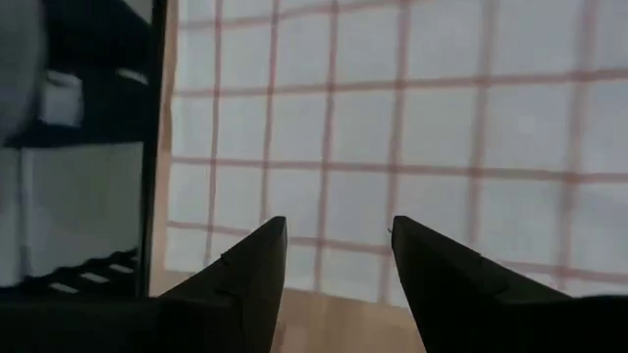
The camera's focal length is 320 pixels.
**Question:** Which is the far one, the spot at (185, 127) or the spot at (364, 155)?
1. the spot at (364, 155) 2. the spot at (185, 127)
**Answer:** 2

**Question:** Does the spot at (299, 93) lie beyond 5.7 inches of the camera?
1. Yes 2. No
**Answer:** 1

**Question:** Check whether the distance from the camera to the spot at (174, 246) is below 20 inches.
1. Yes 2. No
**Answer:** 1

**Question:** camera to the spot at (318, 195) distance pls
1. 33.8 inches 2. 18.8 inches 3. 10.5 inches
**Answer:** 3

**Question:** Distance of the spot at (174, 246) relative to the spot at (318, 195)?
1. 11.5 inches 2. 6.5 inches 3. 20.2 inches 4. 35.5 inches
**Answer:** 2

